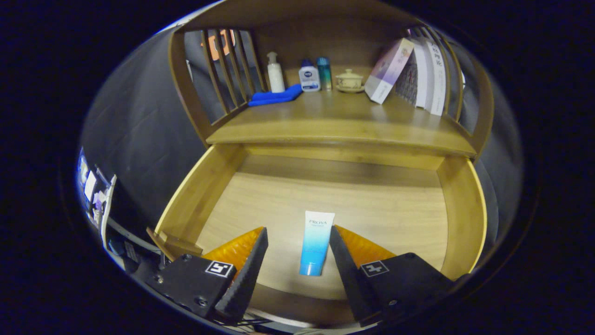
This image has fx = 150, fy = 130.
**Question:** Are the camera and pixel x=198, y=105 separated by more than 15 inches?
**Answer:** No

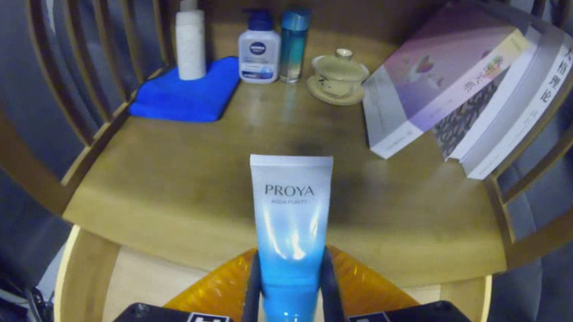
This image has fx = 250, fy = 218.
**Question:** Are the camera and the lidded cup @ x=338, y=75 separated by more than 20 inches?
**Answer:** No

